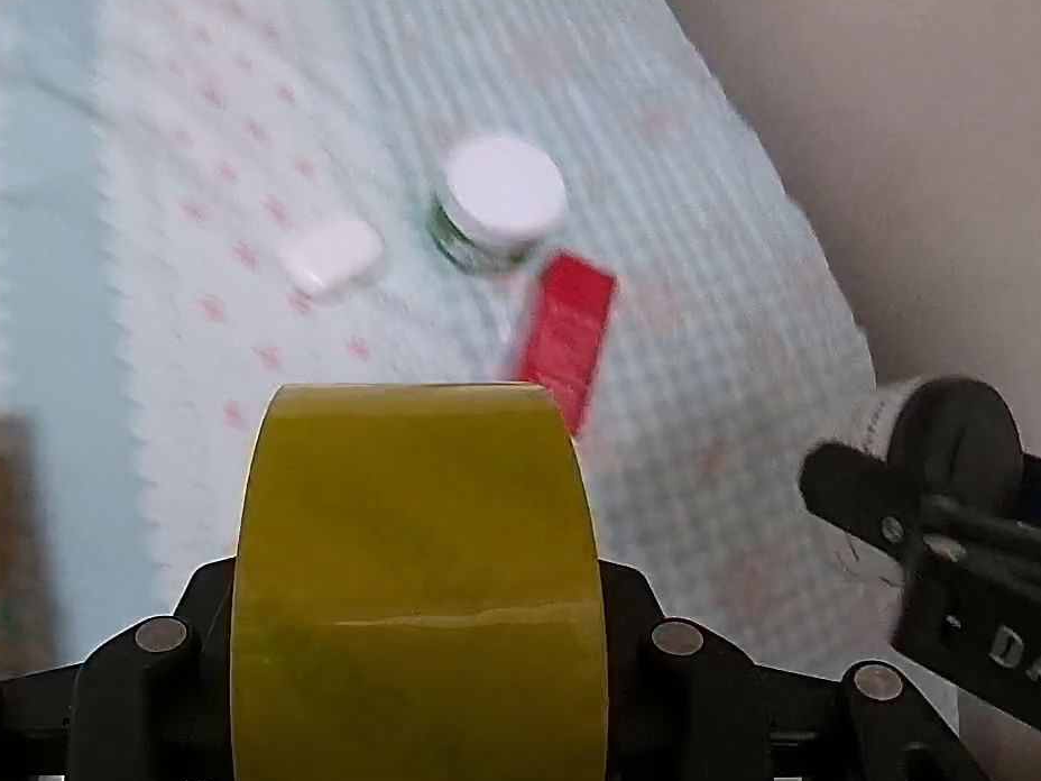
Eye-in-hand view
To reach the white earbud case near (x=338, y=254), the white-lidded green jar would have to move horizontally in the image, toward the left.
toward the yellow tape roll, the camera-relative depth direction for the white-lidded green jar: closer
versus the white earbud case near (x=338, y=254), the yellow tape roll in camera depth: closer
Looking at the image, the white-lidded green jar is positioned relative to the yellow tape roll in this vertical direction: up.
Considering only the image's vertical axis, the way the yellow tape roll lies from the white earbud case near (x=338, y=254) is down.
